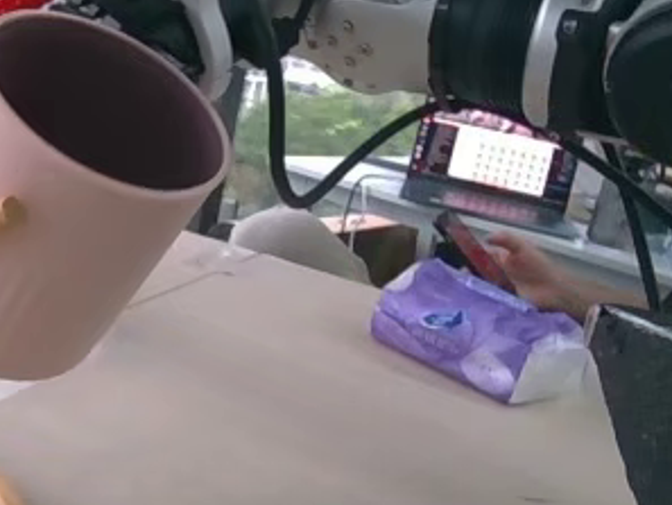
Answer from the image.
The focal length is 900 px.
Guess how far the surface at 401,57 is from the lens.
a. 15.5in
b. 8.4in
a
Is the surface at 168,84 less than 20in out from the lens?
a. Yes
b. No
a
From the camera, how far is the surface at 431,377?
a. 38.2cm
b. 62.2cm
b
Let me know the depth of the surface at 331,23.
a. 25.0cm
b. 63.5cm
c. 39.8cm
c
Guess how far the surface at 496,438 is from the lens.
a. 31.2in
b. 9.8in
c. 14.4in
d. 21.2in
d
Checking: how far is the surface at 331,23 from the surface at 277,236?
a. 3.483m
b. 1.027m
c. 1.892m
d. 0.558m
d
